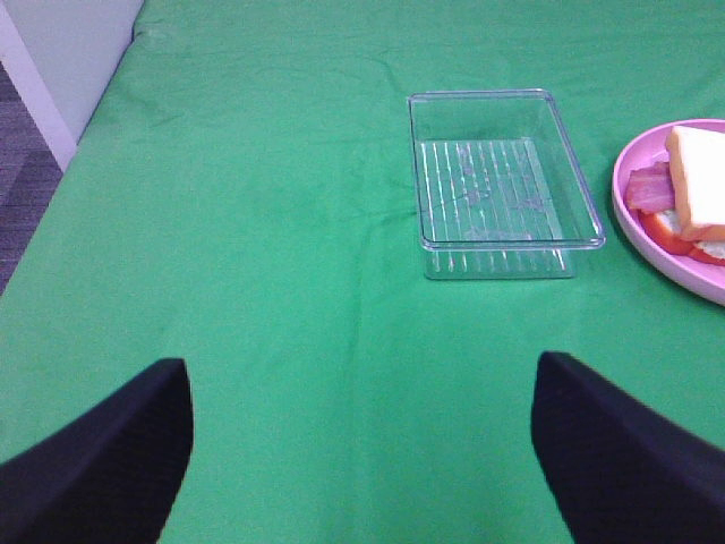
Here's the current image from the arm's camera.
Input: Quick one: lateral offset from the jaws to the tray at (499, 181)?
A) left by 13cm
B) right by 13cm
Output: B)
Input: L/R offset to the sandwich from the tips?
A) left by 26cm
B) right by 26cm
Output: B)
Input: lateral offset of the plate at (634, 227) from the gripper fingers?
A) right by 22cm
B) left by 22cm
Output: A)
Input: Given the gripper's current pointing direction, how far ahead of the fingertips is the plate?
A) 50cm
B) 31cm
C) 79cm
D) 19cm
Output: B)
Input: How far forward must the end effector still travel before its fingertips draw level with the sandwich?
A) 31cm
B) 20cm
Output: A)
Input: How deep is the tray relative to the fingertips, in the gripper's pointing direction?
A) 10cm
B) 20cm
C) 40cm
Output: C)
